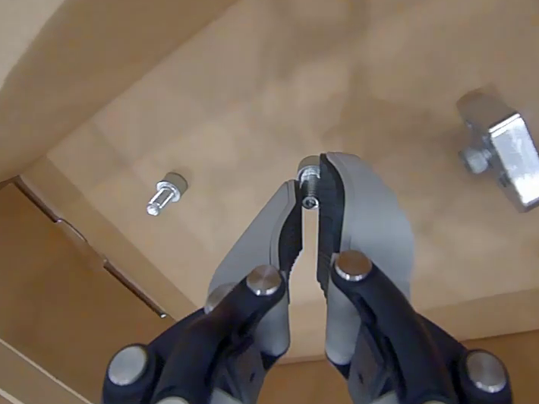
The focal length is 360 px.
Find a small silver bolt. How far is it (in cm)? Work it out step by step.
Position in the image: (171, 187)
Opposite edges: (147, 212), (182, 177)
Size in the image = sqrt((182 - 147)**2 + (212 - 177)**2) = 49 px
True size ~ 2.3 cm
Depth = focal length * true size / size in the image = 360 * 2.3 / 49 = 16.9 cm
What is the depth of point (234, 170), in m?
0.164
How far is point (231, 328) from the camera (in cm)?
7.8
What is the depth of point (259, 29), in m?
0.128
